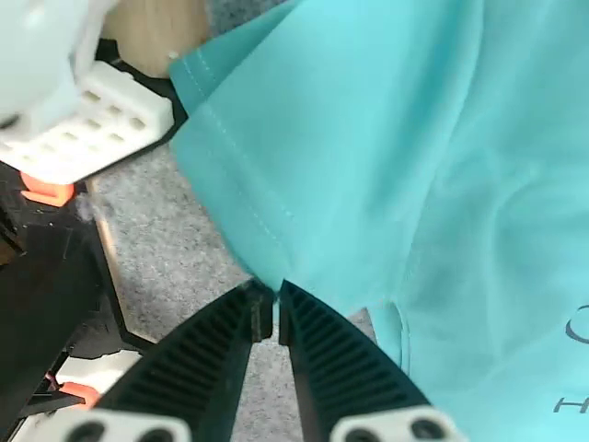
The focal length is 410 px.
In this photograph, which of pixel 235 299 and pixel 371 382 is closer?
pixel 371 382

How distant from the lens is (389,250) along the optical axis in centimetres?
17.2

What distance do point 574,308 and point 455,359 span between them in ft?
0.19

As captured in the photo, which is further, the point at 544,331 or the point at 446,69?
the point at 544,331

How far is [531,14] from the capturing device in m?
0.13

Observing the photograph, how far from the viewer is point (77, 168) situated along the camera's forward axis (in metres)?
0.16

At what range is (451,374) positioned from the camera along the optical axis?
0.691 ft

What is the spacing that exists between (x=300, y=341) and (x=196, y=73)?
0.10 meters

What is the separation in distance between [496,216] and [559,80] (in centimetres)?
5.3

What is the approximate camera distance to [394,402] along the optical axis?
8.2 centimetres

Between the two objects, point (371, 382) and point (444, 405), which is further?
point (444, 405)

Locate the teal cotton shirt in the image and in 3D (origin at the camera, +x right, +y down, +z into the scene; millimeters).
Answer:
[368,138], at (22, -28, 142)

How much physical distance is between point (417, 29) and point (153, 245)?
14.6 cm

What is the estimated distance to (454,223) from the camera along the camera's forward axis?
16.7 cm

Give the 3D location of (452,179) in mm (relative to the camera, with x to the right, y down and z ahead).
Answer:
(56, -16, 156)

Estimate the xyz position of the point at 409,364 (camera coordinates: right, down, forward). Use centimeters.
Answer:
(5.4, 7.2, 20.9)

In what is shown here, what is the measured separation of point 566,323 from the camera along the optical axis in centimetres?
19.4

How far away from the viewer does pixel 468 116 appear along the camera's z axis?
0.14 m
